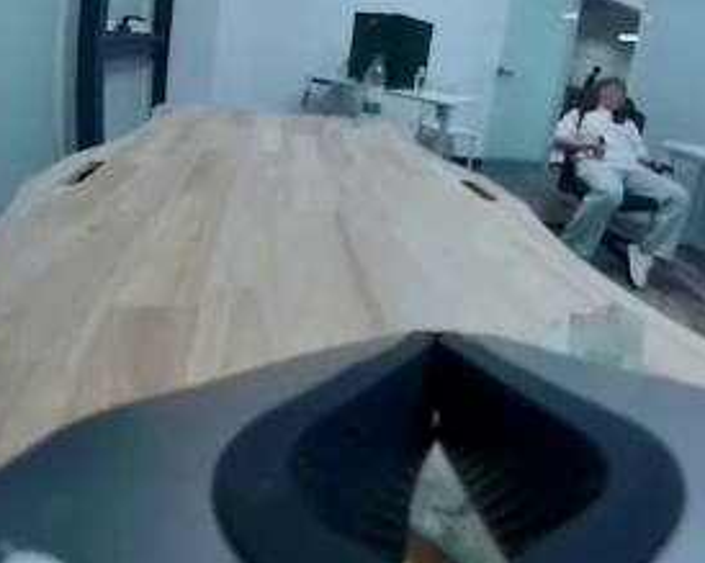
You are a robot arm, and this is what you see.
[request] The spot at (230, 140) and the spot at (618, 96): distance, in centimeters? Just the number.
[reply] 238
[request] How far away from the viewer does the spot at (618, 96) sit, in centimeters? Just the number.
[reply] 189
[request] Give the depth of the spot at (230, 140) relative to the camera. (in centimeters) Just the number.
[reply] 84
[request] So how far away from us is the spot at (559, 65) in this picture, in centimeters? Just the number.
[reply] 334
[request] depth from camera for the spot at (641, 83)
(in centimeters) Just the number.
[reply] 246
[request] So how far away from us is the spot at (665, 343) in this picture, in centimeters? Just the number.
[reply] 33
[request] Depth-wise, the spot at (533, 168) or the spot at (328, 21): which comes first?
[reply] spot at (328, 21)
